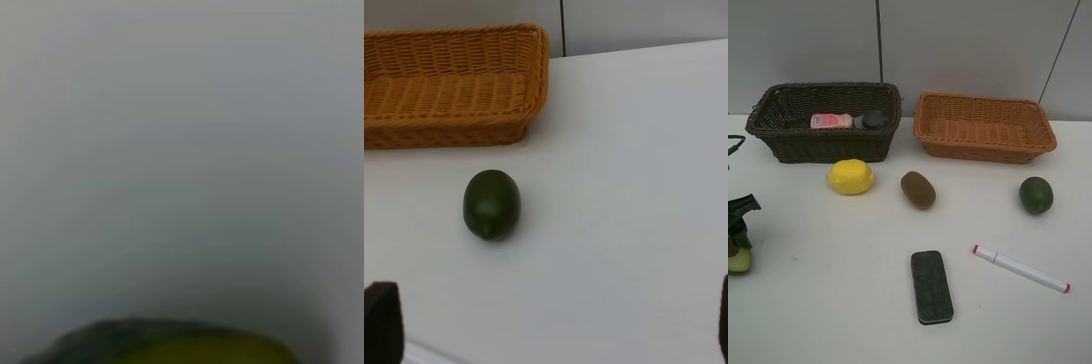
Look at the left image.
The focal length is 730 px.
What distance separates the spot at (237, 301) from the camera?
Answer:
It's roughly 4.9 inches from the lens.
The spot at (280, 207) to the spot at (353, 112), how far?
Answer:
Around 0.7 inches.
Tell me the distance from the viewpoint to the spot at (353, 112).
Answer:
Looks like 4.7 inches.
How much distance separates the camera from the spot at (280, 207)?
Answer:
Approximately 4.8 inches.
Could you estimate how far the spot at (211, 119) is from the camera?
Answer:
Maybe 4.6 inches.
